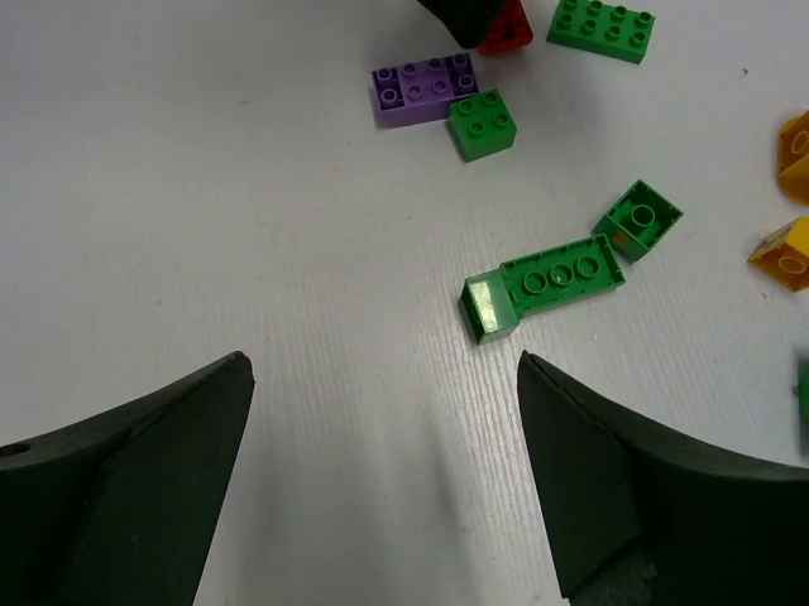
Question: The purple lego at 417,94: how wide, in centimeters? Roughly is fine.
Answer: 4

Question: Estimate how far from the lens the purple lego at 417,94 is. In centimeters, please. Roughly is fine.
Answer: 30

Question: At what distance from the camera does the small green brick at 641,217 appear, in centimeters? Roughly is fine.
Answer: 28

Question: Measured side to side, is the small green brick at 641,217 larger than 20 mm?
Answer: yes

